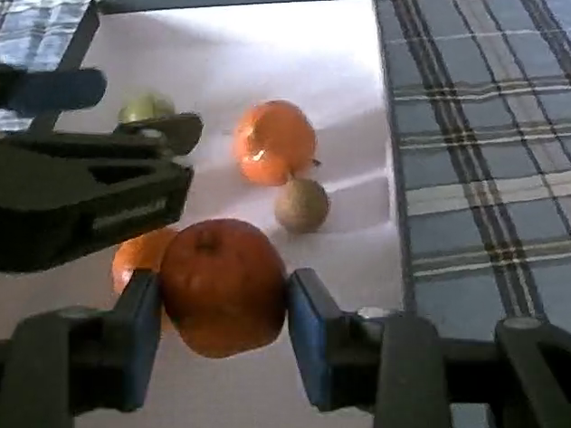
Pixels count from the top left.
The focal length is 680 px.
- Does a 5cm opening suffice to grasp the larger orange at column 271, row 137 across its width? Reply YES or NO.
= YES.
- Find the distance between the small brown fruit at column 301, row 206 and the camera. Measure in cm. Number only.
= 28.4
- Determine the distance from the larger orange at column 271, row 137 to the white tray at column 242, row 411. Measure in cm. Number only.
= 12.1
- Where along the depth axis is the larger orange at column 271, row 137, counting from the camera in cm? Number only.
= 30.1
